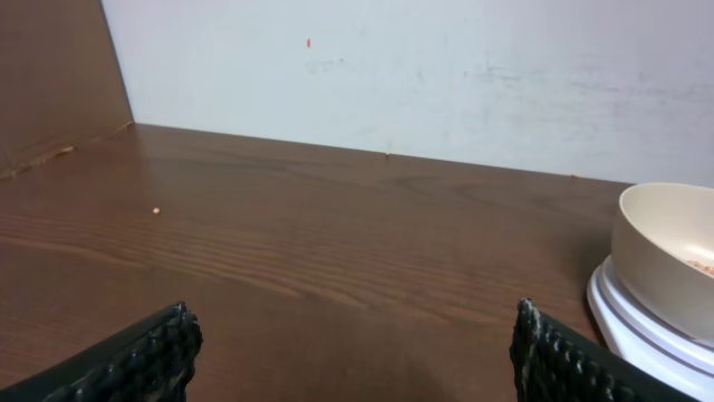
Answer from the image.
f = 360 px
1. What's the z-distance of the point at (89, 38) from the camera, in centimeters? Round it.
It's roughly 58 cm from the lens.
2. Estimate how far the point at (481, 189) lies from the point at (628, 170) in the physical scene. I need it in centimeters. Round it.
Best guess: 25 cm.
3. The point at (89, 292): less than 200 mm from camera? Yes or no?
no
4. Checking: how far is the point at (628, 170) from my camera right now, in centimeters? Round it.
Depth: 56 cm.
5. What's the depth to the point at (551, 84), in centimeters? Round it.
It's roughly 52 cm from the lens.
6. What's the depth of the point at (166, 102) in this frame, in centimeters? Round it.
Maybe 65 cm.
